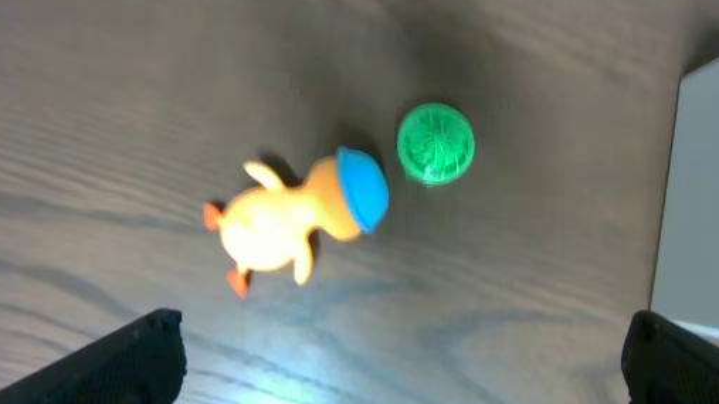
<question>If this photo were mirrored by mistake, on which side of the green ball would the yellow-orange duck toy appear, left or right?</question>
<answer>right</answer>
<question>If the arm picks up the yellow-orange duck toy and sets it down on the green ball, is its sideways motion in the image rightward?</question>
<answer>yes</answer>
